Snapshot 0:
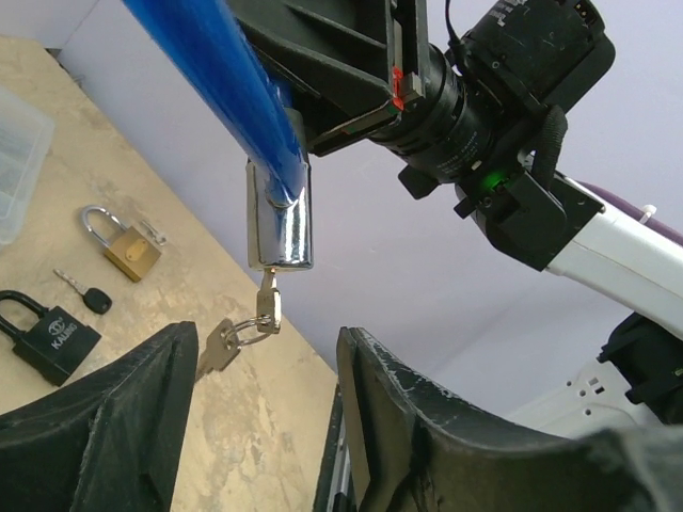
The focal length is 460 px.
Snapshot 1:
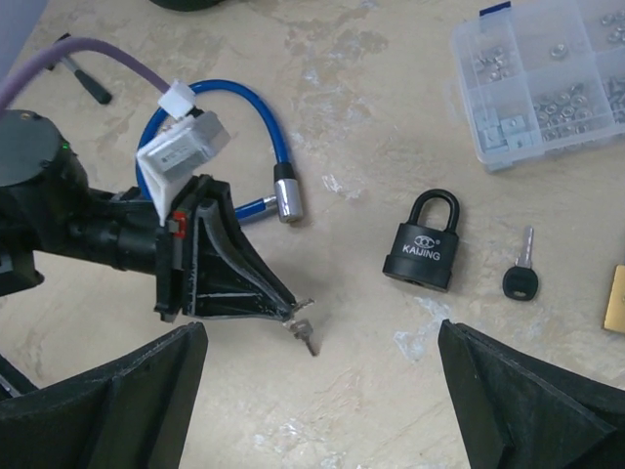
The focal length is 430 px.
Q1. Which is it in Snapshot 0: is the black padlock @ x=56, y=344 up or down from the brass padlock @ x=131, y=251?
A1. Down

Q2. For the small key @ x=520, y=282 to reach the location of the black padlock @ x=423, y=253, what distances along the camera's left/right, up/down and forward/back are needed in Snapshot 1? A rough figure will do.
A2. Left by 78 millimetres; up by 24 millimetres; forward by 11 millimetres

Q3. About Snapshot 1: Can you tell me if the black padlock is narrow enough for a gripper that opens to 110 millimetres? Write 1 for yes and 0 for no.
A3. 1

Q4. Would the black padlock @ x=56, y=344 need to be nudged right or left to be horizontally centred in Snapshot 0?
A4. Right

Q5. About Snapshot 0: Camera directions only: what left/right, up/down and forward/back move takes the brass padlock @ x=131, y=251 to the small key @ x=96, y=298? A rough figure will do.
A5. Left by 10 millimetres; down by 49 millimetres; back by 75 millimetres

